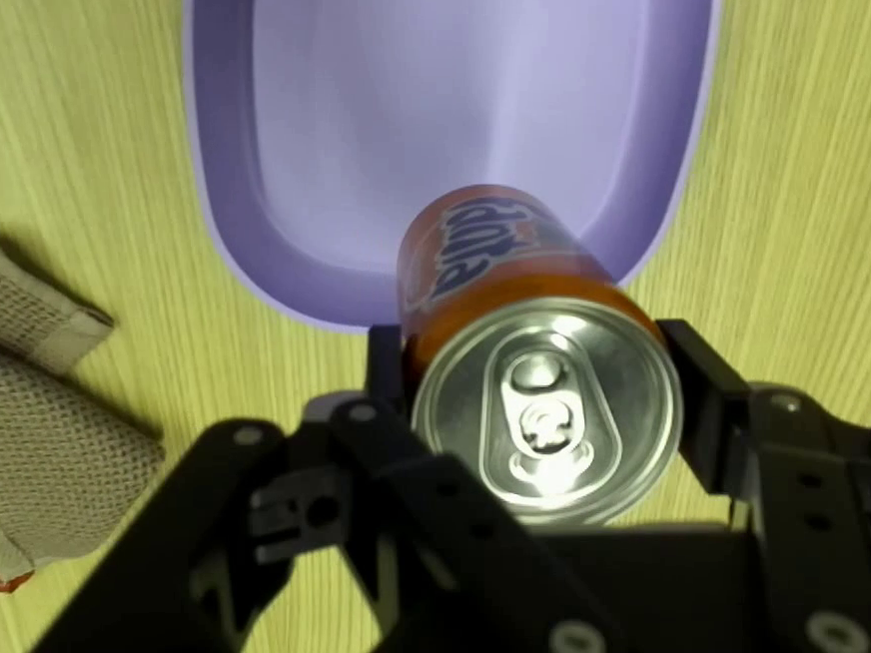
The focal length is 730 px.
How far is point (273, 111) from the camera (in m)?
0.28
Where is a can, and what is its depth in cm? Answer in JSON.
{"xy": [541, 374], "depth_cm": 15.1}
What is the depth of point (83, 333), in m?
0.32
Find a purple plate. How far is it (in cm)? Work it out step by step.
Position in the image: (417, 65)
Endpoints: (190, 132), (696, 132)
Span in pixels = 696 − 190 = 506 px
Physical span ≈ 18.0 cm
Distance = focal length × physical span / span in pixels = 730 × 18.0 / 506 = 26.0 cm
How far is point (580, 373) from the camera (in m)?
0.15
